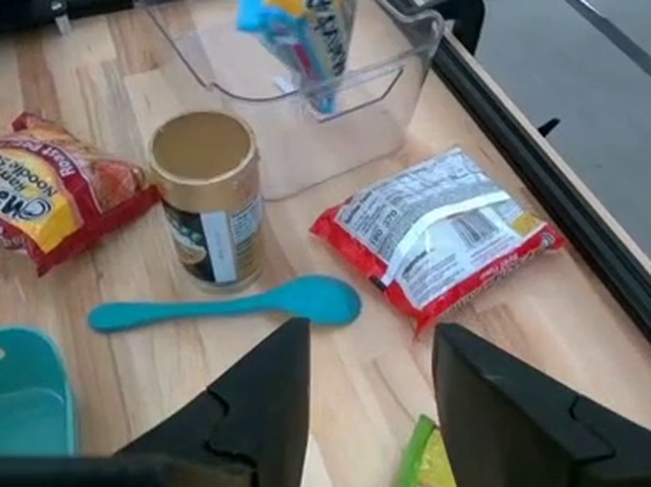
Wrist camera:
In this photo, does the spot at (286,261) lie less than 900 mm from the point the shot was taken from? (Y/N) Y.
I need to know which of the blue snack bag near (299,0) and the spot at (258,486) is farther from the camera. blue snack bag near (299,0)
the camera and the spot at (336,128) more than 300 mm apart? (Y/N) Y.
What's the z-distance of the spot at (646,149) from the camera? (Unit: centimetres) 178.3
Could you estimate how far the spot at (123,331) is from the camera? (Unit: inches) 14.4
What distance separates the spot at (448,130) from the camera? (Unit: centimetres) 48.8
